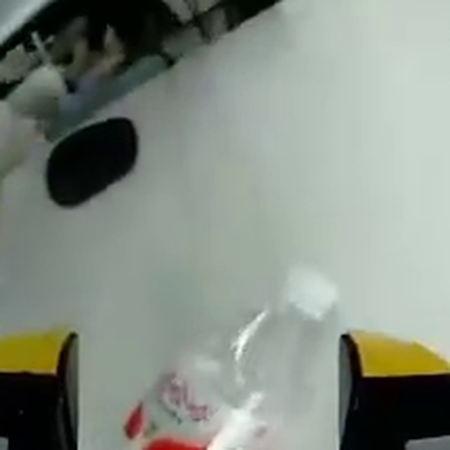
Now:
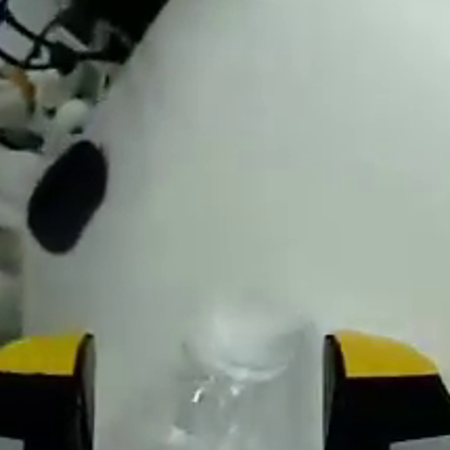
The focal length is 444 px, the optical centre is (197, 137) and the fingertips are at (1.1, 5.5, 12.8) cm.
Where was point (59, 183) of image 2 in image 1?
[87, 145]
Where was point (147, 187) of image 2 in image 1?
[173, 174]
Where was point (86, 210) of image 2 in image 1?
[109, 177]
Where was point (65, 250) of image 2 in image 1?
[75, 205]
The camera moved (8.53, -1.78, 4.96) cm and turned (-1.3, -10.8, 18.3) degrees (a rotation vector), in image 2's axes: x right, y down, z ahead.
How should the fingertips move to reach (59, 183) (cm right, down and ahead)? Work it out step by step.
Match in image 1: (87, 145)
Lens distortion: small
Corrected for the turn = (87, 145) rotated by (1.3, 10.8, -18.3) degrees = (178, 155)
Disparity in x = 178 - 59 = 119 px
Pixels from centre = 178 - 197 = -19 px
Depth = (focal length * move right - pixels from centre * move ahead) / disparity = (444 * 8.53 - (-19) * 4.96) / 119 = (3787.32 - (-94.24)) / 119 = 3881.56 / 119 = 32.6 cm
Right of the camera ≈ -10.5 cm
Down from the camera ≈ 3.5 cm
Offset = (right, down, depth) - fingertips = (-10.5, 3.5, 32.6) - (1.1, 5.5, 12.8) = (-11.6, -2.0, 19.8) cm
If I closed now, would that point be between the fingertips? no
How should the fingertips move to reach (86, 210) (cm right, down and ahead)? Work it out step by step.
Match in image 1: (109, 177)
Lens distortion: small
Corrected for the turn = (109, 177) rotated by (1.3, 10.8, -18.3) degrees = (208, 178)
Disparity in x = 208 - 86 = 122 px
Pixels from centre = 208 - 197 = 11 px
Depth = (focal length * move right - pixels from centre * move ahead) / disparity = (444 * 8.53 - 11 * 4.96) / 122 = (3787.32 - 54.56) / 122 = 3732.76 / 122 = 30.6 cm
Right of the camera ≈ -7.9 cm
Down from the camera ≈ 5.2 cm
Offset = (right, down, depth) - fingertips = (-7.9, 5.2, 30.6) - (1.1, 5.5, 12.8) = (-9.0, -0.3, 17.8) cm
If I closed now, would that point be between the fingertips? no
